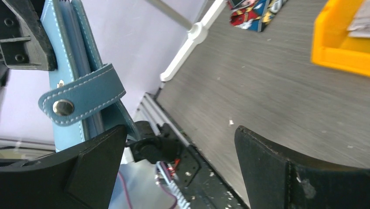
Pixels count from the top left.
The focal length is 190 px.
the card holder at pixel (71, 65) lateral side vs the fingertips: left
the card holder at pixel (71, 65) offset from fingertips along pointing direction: 8 millimeters
